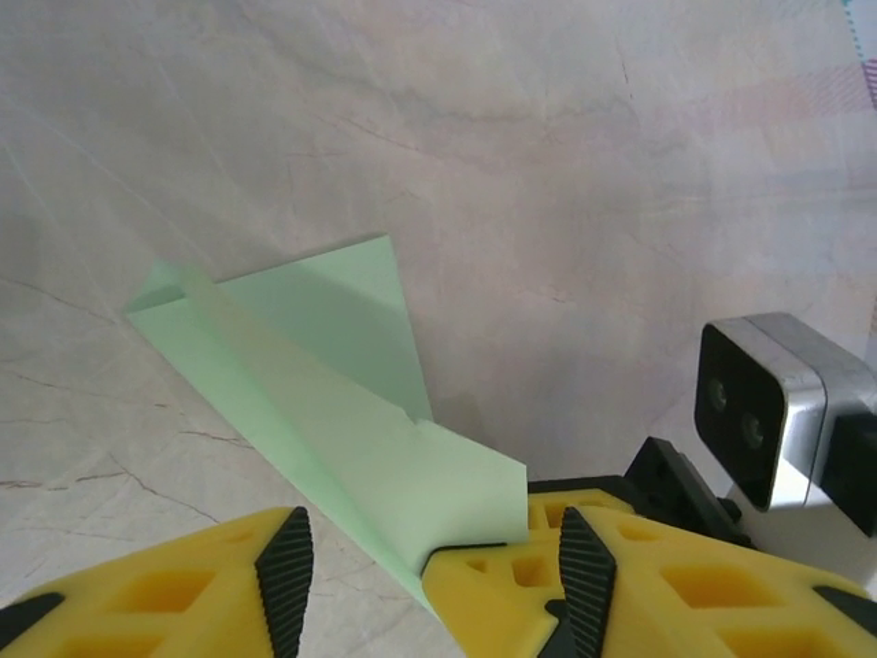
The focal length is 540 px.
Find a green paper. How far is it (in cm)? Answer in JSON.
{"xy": [299, 350], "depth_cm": 14.5}
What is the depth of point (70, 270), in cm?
11.8
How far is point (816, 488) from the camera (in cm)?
13.2
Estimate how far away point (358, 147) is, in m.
0.162
